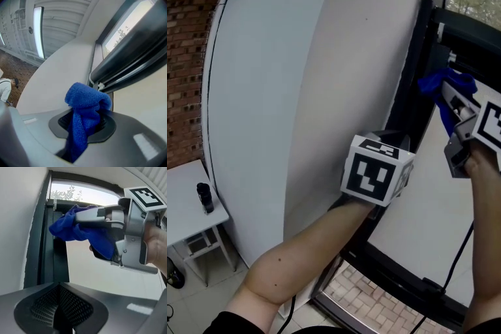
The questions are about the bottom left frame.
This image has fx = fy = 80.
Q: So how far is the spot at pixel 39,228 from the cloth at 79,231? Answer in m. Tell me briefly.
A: 0.118 metres
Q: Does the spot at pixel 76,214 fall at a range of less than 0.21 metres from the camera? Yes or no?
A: yes
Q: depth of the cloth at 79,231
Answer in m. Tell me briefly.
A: Roughly 0.141 metres.
